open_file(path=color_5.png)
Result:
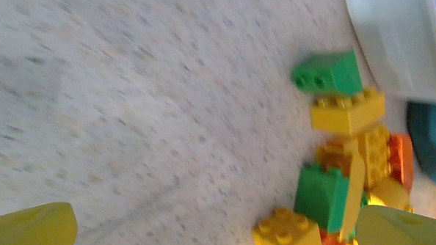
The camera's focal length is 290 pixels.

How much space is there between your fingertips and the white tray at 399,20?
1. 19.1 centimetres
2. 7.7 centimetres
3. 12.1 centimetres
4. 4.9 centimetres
1
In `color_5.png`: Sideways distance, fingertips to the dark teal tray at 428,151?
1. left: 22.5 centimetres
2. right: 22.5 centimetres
2
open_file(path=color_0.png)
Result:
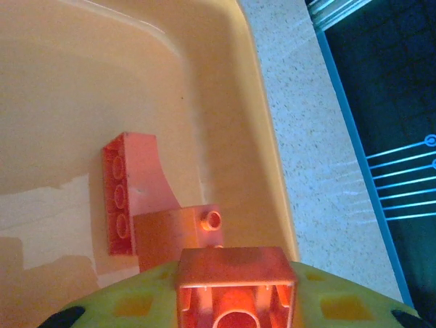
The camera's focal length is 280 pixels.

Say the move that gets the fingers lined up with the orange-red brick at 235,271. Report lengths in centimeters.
right: 0.0 centimetres; up: 1.4 centimetres
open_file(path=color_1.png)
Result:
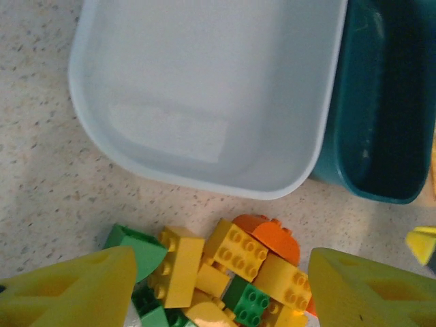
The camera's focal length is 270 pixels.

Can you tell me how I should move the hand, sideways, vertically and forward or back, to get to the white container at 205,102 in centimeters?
left: 1.4 centimetres; up: 1.9 centimetres; forward: 14.7 centimetres
